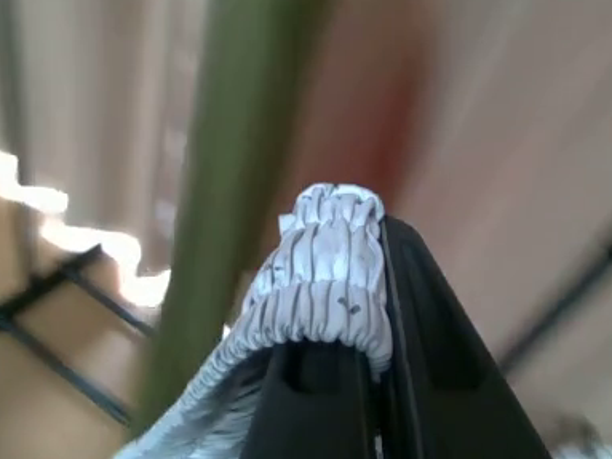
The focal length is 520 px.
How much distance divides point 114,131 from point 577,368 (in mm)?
756

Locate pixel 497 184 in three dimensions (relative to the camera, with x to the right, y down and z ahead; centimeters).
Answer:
(22.1, -5.1, 59.4)

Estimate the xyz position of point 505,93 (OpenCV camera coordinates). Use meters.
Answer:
(0.204, -0.138, 0.530)

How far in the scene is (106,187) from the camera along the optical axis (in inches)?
35.97

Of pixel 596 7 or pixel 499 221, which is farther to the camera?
pixel 499 221

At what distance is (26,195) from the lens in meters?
1.086

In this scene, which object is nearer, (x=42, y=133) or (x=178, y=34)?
(x=178, y=34)

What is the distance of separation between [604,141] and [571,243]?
0.440 feet

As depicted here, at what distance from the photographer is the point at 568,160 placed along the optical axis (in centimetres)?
53.9

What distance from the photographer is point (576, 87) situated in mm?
495

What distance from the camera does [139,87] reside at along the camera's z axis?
758mm

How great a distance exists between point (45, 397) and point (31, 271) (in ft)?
0.893

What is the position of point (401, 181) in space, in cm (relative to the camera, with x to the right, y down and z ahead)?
(12.0, -5.9, 65.0)

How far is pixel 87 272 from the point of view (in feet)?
3.421

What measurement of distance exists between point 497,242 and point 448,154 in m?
0.132

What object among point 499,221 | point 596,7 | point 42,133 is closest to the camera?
point 596,7

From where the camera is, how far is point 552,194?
1.865ft

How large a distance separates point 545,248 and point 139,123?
0.600m

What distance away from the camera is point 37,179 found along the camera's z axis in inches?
41.39

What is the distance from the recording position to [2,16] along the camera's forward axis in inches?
31.71

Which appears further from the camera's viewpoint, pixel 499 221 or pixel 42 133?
pixel 42 133

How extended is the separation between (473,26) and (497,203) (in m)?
0.205

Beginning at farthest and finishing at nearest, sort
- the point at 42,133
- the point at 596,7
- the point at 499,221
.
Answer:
1. the point at 42,133
2. the point at 499,221
3. the point at 596,7
